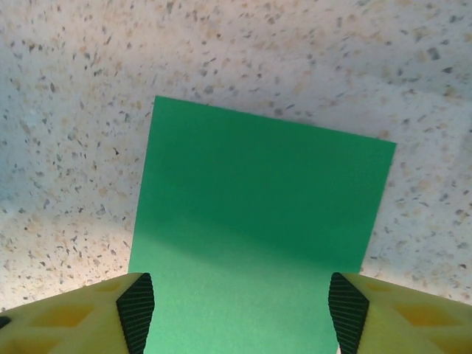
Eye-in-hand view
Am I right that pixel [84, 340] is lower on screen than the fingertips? yes
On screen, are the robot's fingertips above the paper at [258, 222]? no
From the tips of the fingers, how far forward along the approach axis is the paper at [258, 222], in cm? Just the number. 3.2
